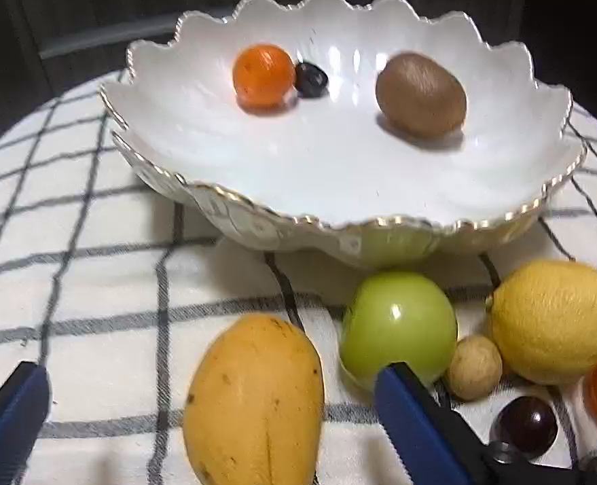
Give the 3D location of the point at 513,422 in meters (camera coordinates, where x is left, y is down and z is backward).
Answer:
(-0.088, 0.068, -0.138)

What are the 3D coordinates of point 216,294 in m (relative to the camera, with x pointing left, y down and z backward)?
(0.039, 0.025, -0.197)

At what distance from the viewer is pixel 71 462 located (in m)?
0.13

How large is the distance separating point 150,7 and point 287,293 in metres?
0.69

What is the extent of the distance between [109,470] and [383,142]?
249 millimetres

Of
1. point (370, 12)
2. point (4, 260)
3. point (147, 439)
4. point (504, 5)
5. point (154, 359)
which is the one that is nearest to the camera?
point (147, 439)

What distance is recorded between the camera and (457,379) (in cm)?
15.5

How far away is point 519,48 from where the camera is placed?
0.25 meters

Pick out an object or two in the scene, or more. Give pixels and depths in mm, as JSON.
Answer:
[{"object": "kiwi", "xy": [421, 103], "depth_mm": 251}, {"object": "white scalloped bowl", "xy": [353, 182], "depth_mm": 247}, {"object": "green apple", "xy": [396, 329], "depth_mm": 142}, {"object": "dark plum", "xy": [312, 79], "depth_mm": 301}, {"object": "small tan fruit", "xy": [475, 370], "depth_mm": 152}, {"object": "mango", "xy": [255, 416], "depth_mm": 126}]

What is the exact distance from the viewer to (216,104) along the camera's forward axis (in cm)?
29.4

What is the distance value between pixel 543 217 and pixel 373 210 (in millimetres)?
122

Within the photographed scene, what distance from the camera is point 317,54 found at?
0.34 metres

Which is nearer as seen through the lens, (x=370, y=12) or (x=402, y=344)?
(x=402, y=344)

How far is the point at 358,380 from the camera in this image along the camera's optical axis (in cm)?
15.0

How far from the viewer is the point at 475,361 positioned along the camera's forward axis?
0.504ft

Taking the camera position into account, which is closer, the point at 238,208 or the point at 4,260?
the point at 238,208

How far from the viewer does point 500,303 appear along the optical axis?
0.529ft

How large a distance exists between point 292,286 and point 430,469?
13.0 cm
